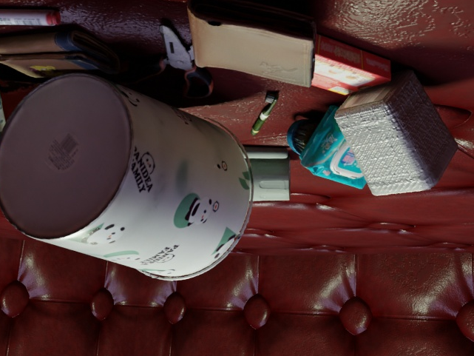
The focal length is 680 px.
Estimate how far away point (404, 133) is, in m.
0.737
